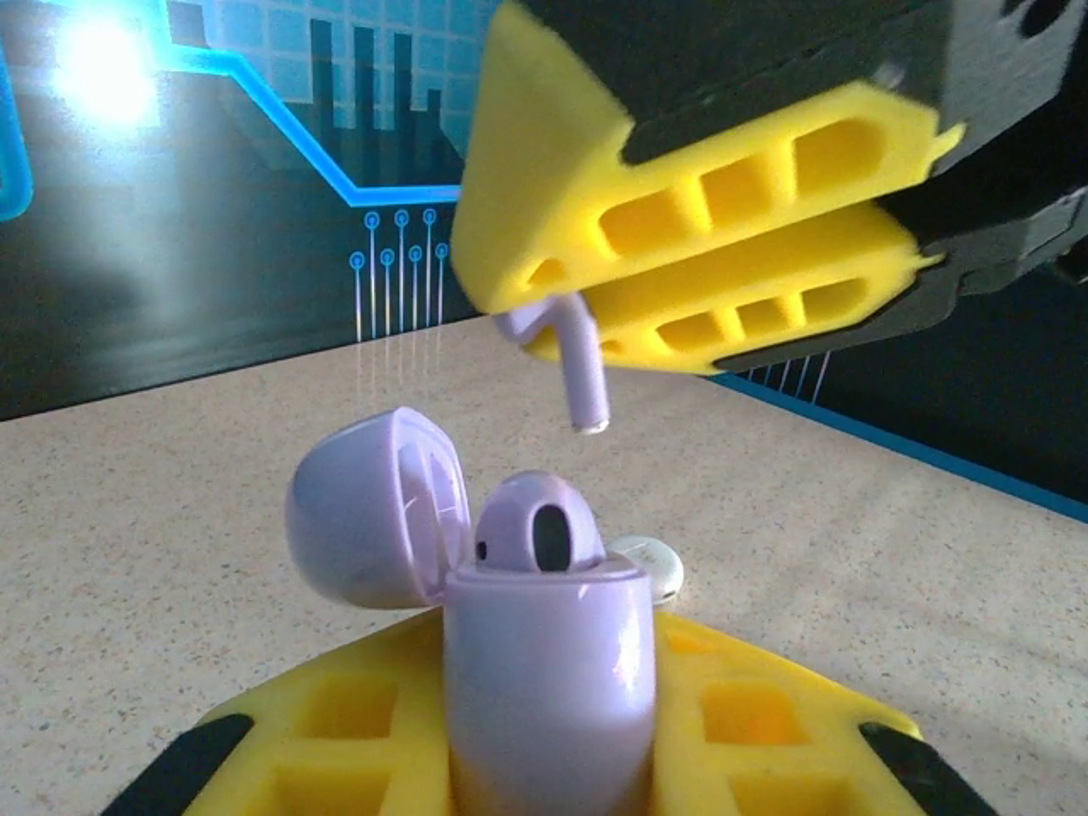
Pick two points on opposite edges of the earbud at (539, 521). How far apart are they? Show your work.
Real size ≈ 1.1 cm
Edges: (480, 521), (594, 521)
Size in the image = 594 - 480 = 114 px
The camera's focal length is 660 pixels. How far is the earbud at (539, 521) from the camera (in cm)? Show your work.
Depth = focal length * real size / size in the image = 660 * 1.1 / 114 = 6.4 cm
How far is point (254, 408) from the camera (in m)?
0.540
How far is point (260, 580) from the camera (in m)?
0.361
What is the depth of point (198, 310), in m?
0.563
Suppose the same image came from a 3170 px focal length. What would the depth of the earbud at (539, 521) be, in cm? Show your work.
Depth = focal length * real size / size in the image = 3170 * 1.1 / 114 = 30.6 cm
